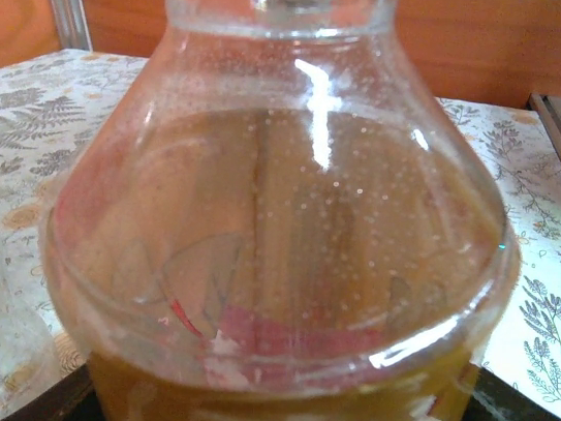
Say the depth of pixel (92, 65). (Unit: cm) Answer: Approx. 58.6 centimetres.
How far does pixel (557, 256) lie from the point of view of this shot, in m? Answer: Approx. 0.265 metres.
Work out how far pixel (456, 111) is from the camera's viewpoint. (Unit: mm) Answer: Approx. 477 millimetres.
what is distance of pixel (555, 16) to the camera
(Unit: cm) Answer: Approx. 48.0 centimetres.
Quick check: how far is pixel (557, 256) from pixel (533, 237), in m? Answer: Approx. 0.020 metres.
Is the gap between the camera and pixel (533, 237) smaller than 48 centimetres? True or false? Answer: True.
